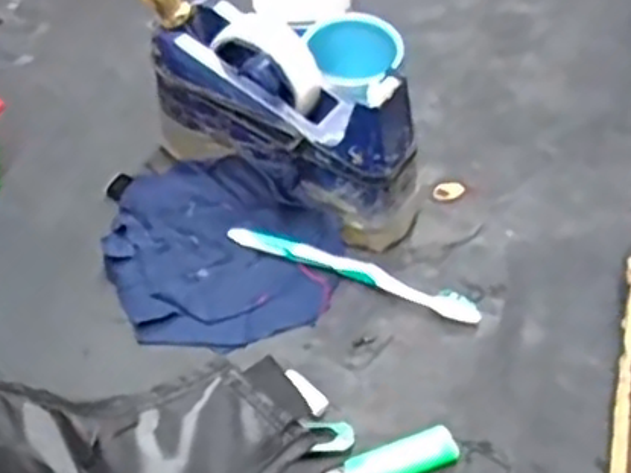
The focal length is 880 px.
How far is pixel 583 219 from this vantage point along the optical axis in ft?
2.165

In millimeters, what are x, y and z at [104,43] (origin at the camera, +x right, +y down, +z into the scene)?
(-191, -172, 807)

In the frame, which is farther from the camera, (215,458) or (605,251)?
(605,251)

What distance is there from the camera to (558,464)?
52.2 centimetres

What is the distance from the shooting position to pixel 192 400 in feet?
1.504

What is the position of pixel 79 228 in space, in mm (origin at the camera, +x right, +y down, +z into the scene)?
(-176, -5, 651)

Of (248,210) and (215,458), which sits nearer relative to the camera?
(215,458)

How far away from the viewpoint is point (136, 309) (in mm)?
598

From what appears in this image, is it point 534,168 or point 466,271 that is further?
point 534,168

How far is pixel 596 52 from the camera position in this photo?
791 mm

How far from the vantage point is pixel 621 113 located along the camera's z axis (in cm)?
73.5

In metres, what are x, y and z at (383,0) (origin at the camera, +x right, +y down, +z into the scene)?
(0.064, -0.223, 0.875)

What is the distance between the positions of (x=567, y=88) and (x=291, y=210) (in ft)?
0.933

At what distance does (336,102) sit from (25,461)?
32.0 centimetres

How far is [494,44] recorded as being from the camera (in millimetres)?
803

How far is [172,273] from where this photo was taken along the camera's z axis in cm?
61.3

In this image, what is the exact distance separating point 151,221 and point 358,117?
175 mm

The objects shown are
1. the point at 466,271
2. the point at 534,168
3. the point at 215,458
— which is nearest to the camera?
the point at 215,458

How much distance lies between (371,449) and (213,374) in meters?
0.113

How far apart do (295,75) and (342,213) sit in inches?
3.91

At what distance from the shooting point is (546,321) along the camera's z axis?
592mm

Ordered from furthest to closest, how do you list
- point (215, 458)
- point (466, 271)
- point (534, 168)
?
point (534, 168) > point (466, 271) > point (215, 458)

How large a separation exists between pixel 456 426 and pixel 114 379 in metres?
0.222
